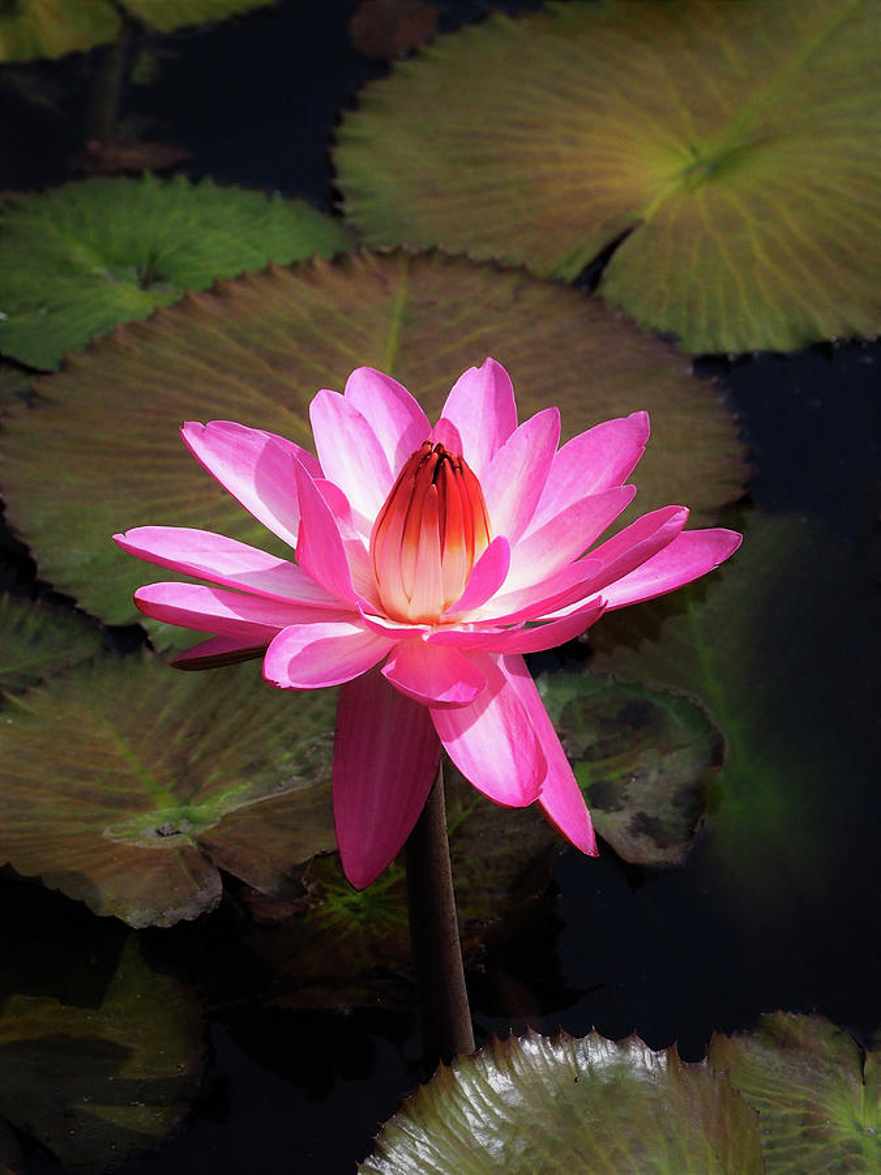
How far into the scene is the pink water lily, counting from the camera?
50 cm
Depth estimate for the flower stem, please.
53 cm
Where along the depth axis is the pink flower bud shape, counting from the camera?
49 cm
What's the spatial distance between the pink water lily at (423,584) and the pink petal at (223,563)?
6 cm
Which one is less deep in the scene, the green lily pad at (636,761) or the pink petal at (223,563)?
the pink petal
What's the camera depth reading for the point at (1,941)?
64 cm
Am I right that the point at (864,1000) is closer to the camera than the point at (873,380), or not? Answer yes or no.
yes
distance camera the point at (768,470)
83 cm
